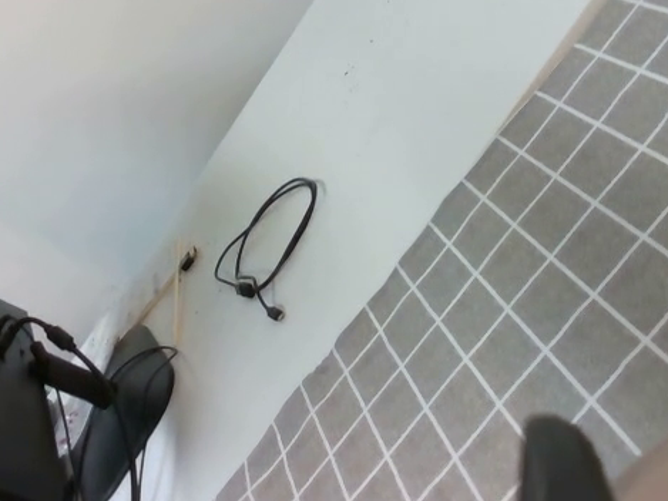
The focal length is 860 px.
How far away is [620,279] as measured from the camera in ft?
1.392

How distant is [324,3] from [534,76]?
1.505ft

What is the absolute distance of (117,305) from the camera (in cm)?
108.6

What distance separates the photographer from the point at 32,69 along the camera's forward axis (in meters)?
1.013

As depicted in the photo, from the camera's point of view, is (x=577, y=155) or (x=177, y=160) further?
(x=177, y=160)

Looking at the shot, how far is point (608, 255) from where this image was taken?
0.438 meters

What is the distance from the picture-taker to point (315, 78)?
2.931ft

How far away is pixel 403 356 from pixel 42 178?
69.2cm

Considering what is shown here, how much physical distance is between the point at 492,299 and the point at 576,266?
60mm

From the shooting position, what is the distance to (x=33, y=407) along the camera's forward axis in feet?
2.373

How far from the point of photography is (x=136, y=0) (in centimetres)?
101.2

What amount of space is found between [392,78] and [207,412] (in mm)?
327

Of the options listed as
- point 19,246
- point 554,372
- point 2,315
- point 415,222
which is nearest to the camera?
point 554,372

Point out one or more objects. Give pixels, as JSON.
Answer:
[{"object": "looped black cable", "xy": [269, 238]}]

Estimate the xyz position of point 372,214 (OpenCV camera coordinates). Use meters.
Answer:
(0.030, -0.028, 0.666)

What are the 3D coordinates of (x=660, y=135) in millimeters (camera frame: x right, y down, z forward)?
(169, -59, 448)

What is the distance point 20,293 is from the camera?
44.94 inches

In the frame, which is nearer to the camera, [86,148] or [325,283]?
[325,283]
